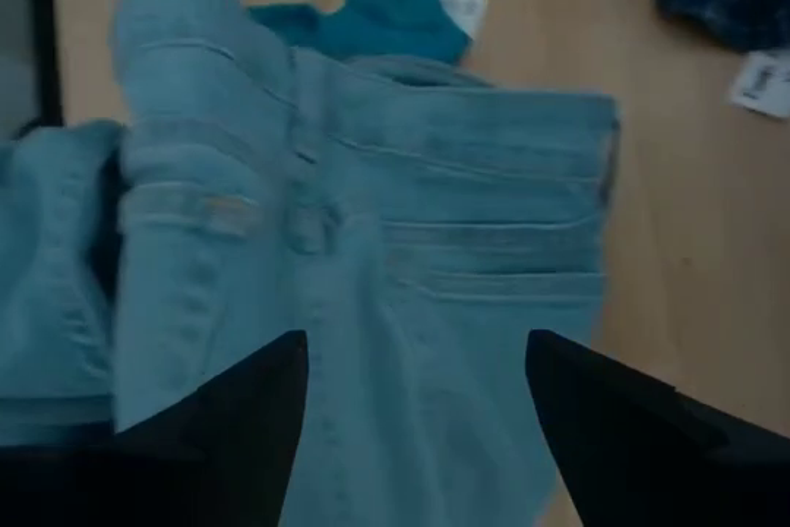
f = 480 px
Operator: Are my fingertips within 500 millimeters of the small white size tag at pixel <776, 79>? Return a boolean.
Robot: true
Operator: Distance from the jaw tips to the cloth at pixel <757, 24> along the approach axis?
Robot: approx. 225 millimeters
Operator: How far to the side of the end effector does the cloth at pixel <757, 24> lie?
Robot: 225 millimeters to the right
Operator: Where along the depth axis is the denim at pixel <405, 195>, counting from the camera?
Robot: approx. 237 millimeters
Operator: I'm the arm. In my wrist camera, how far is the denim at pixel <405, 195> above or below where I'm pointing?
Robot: 5 millimeters up
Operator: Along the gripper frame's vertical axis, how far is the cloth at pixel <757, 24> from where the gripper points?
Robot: 93 millimeters up
